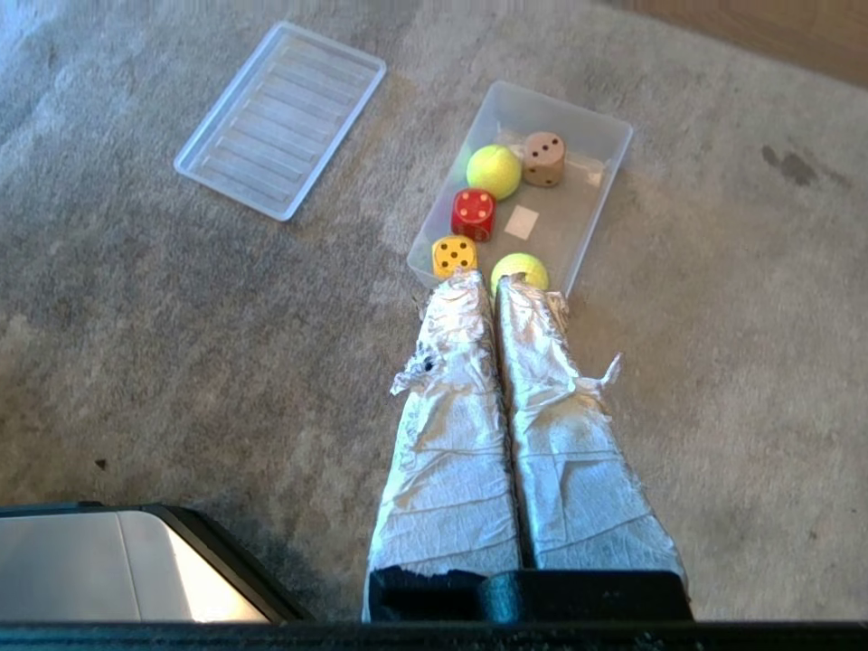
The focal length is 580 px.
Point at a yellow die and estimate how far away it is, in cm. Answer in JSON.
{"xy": [452, 251], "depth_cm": 68.2}
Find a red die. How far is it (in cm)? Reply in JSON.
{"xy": [472, 213], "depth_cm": 69.3}
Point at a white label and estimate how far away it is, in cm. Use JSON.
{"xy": [521, 224], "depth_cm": 74.0}
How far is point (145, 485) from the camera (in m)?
0.675
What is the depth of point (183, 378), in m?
0.708
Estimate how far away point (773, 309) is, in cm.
70.0
